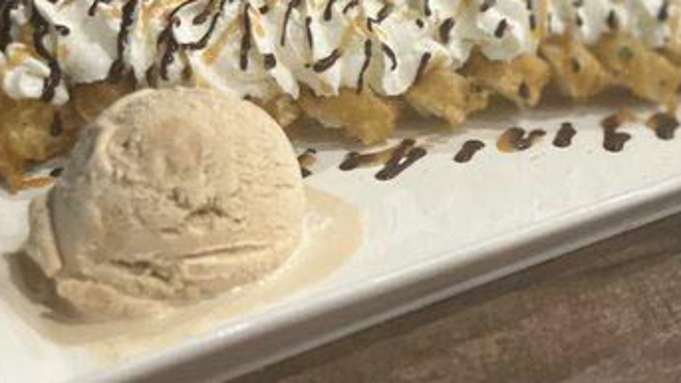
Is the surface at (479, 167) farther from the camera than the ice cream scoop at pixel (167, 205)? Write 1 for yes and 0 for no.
1
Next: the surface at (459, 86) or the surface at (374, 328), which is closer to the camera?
The surface at (374, 328) is closest.
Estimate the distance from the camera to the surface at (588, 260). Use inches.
13.6 in, roughly.
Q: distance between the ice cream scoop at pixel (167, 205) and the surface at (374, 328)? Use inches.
That's roughly 2.1 in.
